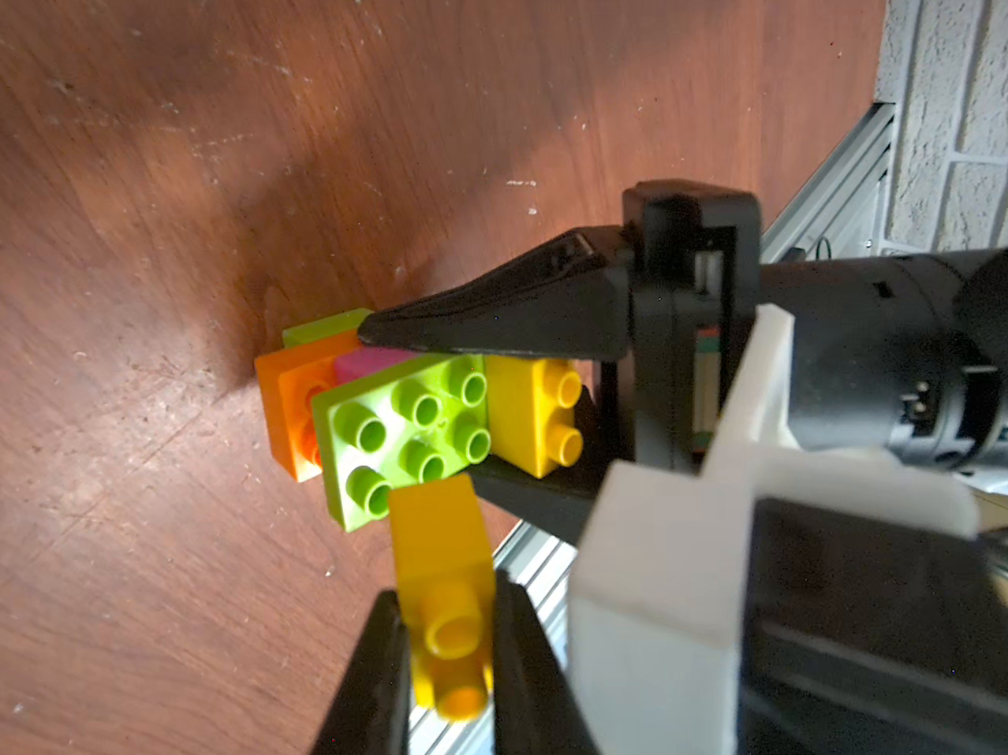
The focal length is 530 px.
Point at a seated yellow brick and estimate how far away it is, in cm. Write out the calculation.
Location: (535, 388)
Endpoints: (532, 359), (534, 476)
Span in the image = sqrt((534 - 532)^2 + (476 - 359)^2) = 117 px
Real span: about 3.3 cm
Distance from the camera = focal length * real span / span in the image = 530 * 3.3 / 117 = 14.9 cm
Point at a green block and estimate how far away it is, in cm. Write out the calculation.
Location: (398, 423)
Endpoints: (322, 467), (486, 406)
Span in the image = sqrt((486 - 322)^2 + (467 - 406)^2) = 175 px
Real span: about 5.0 cm
Distance from the camera = focal length * real span / span in the image = 530 * 5.0 / 175 = 15.1 cm
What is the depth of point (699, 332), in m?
0.14
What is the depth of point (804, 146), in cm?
41.7
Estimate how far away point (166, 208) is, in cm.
15.0
